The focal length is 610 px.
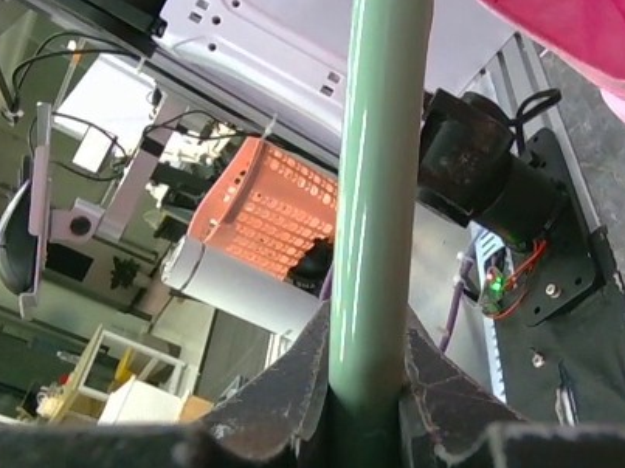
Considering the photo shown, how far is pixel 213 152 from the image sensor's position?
1374 mm

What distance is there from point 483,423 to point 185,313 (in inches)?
204.02

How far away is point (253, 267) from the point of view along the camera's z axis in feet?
2.694

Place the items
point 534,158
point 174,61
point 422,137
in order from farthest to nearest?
point 174,61
point 534,158
point 422,137

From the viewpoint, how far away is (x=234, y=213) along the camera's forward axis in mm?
861

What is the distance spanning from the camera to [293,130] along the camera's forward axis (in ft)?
2.666

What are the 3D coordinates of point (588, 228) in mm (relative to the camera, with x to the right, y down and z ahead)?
(210, -4, 443)

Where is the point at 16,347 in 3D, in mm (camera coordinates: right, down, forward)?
(-2434, 945, 5209)

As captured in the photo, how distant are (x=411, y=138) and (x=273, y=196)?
0.770 m

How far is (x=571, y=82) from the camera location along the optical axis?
21.86 inches

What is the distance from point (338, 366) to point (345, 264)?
15 mm

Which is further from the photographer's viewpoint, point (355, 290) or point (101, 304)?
point (101, 304)

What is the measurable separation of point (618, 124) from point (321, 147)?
16.95 inches

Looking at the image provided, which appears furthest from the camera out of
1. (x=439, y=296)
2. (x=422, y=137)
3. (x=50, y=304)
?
(x=50, y=304)

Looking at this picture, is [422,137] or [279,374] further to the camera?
[422,137]

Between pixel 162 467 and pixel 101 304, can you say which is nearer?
pixel 162 467

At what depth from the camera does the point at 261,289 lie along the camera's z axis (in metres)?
0.809

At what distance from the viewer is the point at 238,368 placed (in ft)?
12.357

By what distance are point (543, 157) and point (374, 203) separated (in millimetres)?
487

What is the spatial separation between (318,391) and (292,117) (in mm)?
746

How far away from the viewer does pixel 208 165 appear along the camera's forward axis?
1376 millimetres

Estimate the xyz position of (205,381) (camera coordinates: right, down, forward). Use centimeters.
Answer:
(-74.3, 104.2, 431.9)

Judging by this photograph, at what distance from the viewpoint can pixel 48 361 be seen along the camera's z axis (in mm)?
5242
